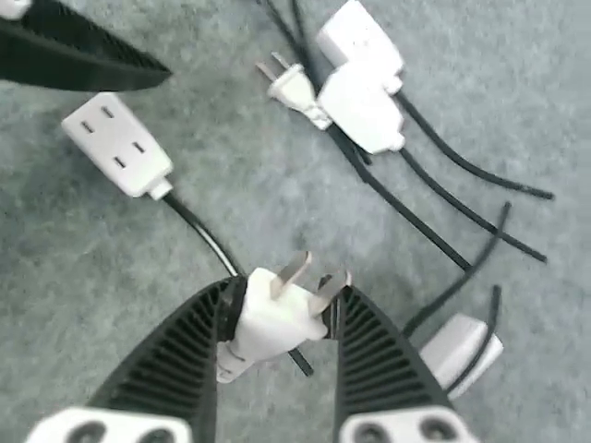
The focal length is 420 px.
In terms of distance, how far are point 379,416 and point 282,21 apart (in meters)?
0.230

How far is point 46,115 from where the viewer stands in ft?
0.706

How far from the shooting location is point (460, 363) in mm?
233

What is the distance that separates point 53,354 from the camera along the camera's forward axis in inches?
8.21

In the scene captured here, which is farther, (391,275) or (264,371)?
(391,275)

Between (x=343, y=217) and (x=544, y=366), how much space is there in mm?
173

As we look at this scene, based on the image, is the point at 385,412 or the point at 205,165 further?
the point at 205,165

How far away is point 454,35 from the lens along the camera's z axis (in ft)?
0.932

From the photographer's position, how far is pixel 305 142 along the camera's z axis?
0.249 metres

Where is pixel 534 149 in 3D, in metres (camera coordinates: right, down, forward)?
(0.161, -0.051, 0.293)

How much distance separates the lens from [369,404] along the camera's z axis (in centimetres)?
8.2

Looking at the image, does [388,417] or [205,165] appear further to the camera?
[205,165]

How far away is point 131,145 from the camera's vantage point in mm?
206

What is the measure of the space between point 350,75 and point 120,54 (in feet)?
0.418

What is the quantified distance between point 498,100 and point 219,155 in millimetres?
195

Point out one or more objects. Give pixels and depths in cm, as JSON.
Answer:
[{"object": "tabletop", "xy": [83, 267], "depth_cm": 21.5}]

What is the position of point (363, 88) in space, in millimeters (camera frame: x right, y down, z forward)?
(33, -75, 234)

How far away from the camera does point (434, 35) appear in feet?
0.918
